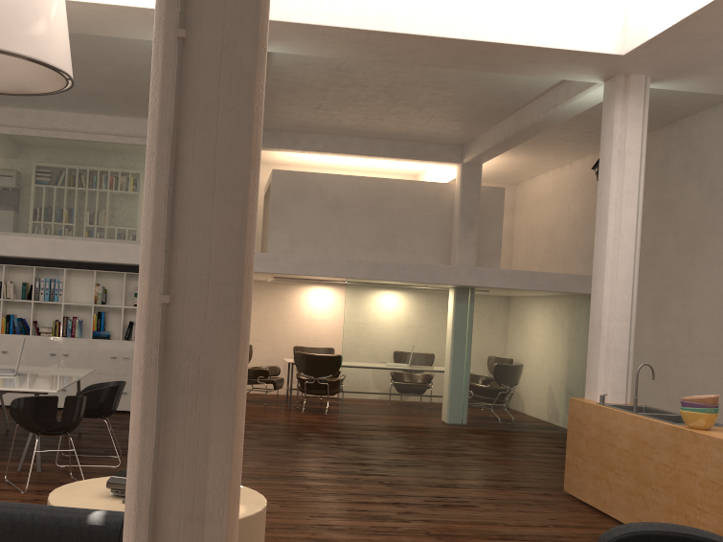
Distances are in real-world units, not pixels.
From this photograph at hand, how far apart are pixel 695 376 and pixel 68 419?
29.0ft

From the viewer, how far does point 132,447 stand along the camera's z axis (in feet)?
9.84

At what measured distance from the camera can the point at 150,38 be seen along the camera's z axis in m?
9.63

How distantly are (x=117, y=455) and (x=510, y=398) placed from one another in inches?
324

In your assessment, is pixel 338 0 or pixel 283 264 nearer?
pixel 338 0

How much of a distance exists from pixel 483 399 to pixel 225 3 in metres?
13.5

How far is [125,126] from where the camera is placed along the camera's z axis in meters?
15.4

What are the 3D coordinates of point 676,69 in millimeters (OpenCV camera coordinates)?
(3539, -2262, 9895)

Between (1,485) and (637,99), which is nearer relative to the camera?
(1,485)

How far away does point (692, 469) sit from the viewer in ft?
25.3

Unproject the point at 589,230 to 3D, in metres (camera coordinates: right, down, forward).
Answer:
(4.34, -0.77, 16.53)

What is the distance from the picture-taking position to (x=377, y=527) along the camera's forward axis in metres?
8.08

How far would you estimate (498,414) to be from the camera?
15889 mm

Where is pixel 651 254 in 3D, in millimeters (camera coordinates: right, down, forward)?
(4710, -263, 14131)

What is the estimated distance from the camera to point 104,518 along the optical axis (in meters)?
3.52

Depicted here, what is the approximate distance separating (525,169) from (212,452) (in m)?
16.4

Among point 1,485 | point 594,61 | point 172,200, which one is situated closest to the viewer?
point 172,200

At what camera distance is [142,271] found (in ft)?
9.95

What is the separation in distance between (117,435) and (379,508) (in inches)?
204

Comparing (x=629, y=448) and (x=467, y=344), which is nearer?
(x=629, y=448)

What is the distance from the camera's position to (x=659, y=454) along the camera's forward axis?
327 inches

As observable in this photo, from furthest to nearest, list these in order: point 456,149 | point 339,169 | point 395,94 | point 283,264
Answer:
point 339,169, point 456,149, point 283,264, point 395,94

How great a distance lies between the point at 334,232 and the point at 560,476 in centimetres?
694
